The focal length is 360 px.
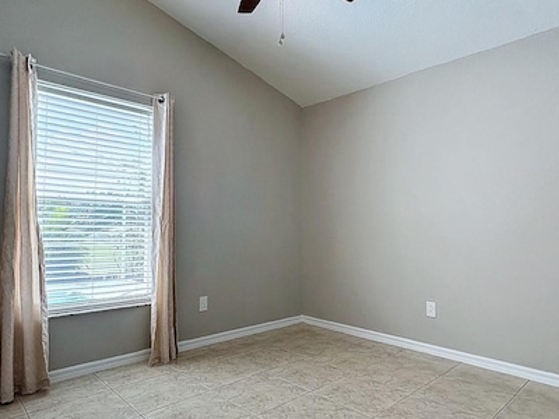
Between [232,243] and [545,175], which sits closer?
[545,175]

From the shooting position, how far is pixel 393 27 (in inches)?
110

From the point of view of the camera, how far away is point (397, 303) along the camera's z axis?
3233 mm

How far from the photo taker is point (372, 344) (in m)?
3.27

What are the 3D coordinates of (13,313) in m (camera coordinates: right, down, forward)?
(-1.61, 0.64, 2.17)

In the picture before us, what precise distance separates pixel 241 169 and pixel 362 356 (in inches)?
80.4

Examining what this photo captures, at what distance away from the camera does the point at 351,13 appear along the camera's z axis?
2.74 m

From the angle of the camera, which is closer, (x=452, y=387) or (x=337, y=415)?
(x=337, y=415)

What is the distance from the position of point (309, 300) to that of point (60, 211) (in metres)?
2.58

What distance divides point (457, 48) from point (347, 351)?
8.59ft

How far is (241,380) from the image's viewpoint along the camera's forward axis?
2.46 meters

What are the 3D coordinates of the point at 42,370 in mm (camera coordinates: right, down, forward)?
(-1522, 1043, 2287)

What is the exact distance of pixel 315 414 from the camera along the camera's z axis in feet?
6.55

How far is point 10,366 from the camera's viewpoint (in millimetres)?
2116

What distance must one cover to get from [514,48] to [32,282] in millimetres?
3696

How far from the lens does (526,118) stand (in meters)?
2.59

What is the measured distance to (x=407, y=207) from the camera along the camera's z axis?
10.6 ft

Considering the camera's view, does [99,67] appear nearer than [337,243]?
Yes

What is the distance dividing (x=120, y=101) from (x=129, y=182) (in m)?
0.63

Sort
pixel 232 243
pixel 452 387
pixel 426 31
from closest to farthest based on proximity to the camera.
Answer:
1. pixel 452 387
2. pixel 426 31
3. pixel 232 243

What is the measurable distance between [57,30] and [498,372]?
400 centimetres

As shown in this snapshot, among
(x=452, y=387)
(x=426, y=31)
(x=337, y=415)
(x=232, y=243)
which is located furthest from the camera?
(x=232, y=243)

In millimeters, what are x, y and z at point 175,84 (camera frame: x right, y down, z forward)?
(-899, -1069, 3178)
